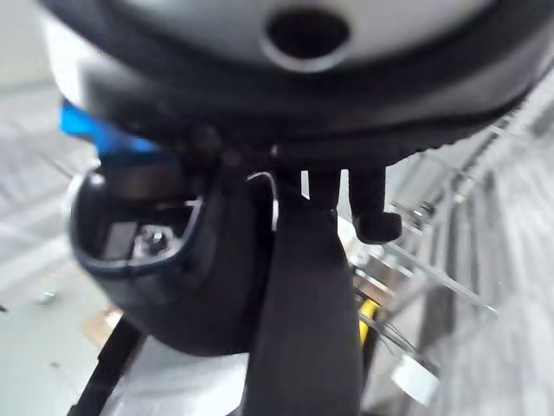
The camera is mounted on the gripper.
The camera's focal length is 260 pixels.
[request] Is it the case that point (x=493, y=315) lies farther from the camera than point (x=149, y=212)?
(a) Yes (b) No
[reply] a
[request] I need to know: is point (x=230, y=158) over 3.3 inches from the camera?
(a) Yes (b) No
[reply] b
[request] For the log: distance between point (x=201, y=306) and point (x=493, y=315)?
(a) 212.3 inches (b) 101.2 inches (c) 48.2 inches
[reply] c
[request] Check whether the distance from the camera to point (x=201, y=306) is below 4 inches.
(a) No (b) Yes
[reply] b
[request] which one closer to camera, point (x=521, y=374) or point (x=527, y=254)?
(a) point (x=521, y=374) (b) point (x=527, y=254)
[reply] a
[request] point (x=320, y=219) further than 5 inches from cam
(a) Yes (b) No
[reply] b
